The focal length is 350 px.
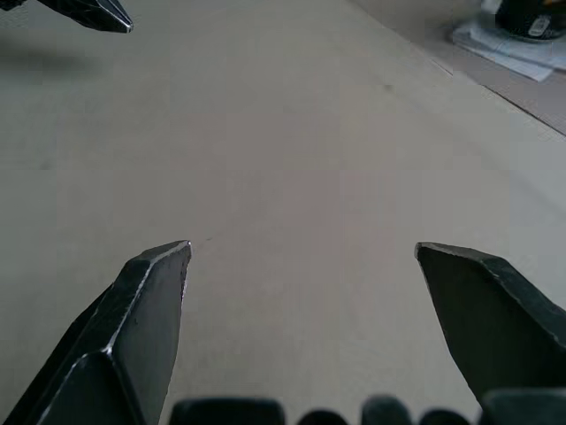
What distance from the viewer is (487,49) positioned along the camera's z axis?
0.944 feet

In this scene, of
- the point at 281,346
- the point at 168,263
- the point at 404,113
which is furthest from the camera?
the point at 404,113

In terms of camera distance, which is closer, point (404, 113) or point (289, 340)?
point (289, 340)

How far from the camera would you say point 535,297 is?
65 mm

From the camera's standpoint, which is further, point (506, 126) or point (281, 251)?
point (506, 126)

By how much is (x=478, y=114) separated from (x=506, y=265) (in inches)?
8.06

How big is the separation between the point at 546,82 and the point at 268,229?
25.6cm

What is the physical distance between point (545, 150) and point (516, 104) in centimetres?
5.1

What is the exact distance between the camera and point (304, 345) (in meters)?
0.15

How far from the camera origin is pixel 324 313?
0.16 m

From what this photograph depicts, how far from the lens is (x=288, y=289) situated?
0.535ft

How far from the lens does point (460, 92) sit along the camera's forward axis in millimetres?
257

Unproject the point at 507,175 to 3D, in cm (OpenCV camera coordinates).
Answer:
(13.2, -2.0, 20.3)

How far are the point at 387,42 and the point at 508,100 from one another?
4.28 inches

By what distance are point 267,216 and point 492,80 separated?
0.728ft

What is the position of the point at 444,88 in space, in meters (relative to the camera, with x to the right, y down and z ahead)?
(0.121, -0.091, 0.258)

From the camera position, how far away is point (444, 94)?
0.25 m

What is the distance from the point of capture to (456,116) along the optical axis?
23.6cm

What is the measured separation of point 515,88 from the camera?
264mm

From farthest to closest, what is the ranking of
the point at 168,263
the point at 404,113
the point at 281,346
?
the point at 404,113, the point at 281,346, the point at 168,263

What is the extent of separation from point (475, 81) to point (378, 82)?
83 mm

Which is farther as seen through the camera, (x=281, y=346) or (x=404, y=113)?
(x=404, y=113)

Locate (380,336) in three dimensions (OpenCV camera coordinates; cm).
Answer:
(4.2, 5.4, 14.8)
